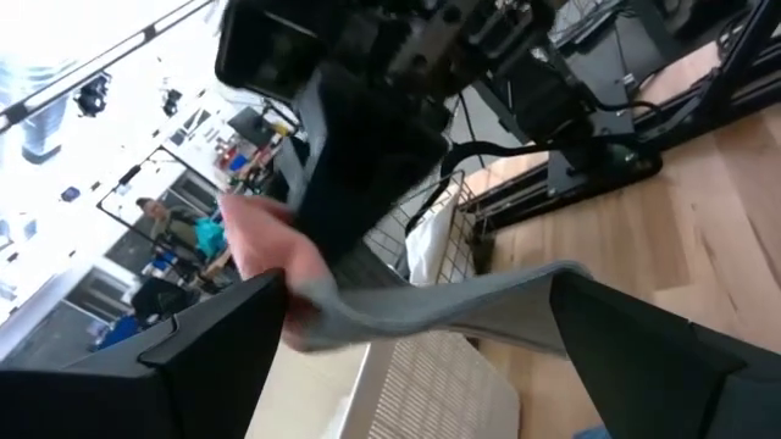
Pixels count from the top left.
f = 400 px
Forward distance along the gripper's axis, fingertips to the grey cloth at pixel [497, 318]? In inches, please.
0.2 inches

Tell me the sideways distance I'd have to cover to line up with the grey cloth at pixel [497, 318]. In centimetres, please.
Right by 2.1 centimetres

